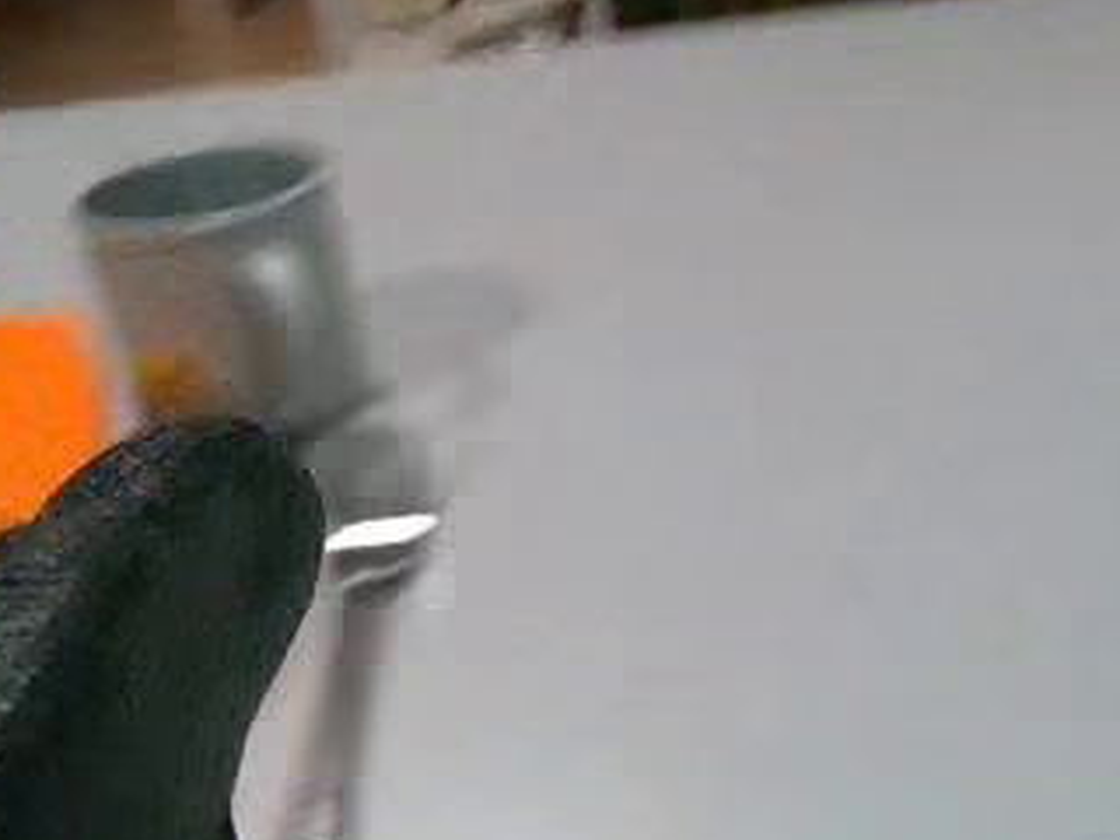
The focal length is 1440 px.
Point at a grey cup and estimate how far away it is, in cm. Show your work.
Position in the image: (215, 246)
Endpoints: (117, 325), (349, 272)
Span in the image = sqrt((349 - 117)^2 + (325 - 272)^2) = 238 px
True span: about 7.3 cm
Distance = focal length * true span / span in the image = 1440 * 7.3 / 238 = 44.2 cm
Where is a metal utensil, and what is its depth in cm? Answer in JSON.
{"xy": [369, 470], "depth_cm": 43.0}
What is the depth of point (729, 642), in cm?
34.3
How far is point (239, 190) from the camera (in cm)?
46.3
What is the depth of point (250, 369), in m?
0.424
